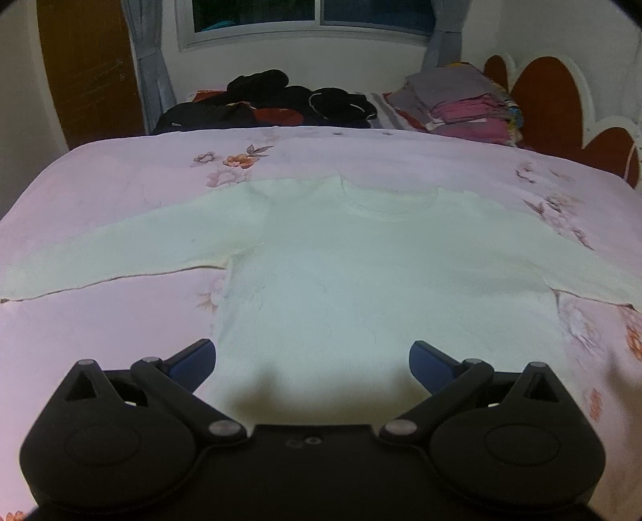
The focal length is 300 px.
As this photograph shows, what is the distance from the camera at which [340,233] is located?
0.337 m

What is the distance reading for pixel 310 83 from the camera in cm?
162.8

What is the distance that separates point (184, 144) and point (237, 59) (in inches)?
58.15

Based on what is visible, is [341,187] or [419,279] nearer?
[419,279]

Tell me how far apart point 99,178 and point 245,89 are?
42.91 inches

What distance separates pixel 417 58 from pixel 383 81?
0.296m

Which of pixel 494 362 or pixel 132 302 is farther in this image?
pixel 132 302

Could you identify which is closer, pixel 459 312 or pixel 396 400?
pixel 396 400

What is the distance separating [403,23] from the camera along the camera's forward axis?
1346 millimetres

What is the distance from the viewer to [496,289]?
0.284m

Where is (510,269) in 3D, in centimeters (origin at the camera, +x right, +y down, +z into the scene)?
(23.5, -0.2, 30.3)

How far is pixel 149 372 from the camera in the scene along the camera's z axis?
82 millimetres

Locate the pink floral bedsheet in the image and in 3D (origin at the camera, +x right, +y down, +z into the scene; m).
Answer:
[100, 333], at (-0.215, 0.062, 0.237)

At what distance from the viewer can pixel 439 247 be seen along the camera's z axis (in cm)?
32.5

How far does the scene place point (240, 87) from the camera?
48.87 inches

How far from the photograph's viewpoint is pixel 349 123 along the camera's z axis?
1.141m

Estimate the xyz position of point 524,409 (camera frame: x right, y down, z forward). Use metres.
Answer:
(0.054, 0.036, 0.056)

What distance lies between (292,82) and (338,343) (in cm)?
186.9
